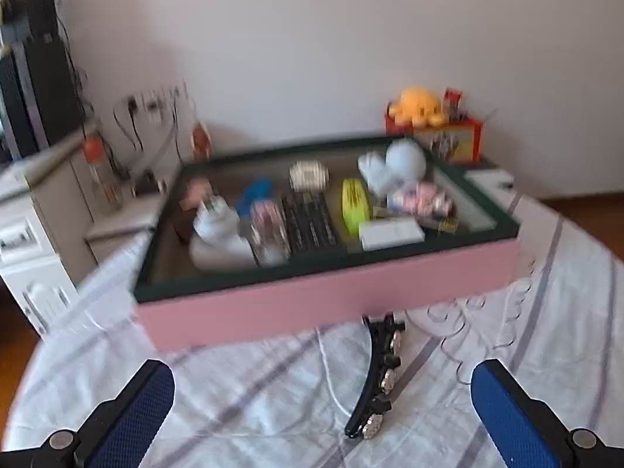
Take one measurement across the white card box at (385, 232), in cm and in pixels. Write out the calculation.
True size ≈ 5.4 cm
Edges: (358, 237), (420, 226)
Size in pixels = sqrt((420 - 358)^2 + (237 - 226)^2) = 63 px
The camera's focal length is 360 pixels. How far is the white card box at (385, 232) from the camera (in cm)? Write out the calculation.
Distance from the camera = focal length * true size / size in pixels = 360 * 5.4 / 63 = 30.9 cm
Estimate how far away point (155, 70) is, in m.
1.062
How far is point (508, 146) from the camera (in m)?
1.464
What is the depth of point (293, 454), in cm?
17.3
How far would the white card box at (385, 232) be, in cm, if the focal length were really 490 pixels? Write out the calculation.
Distance from the camera = focal length * true size / size in pixels = 490 * 5.4 / 63 = 42.0 cm
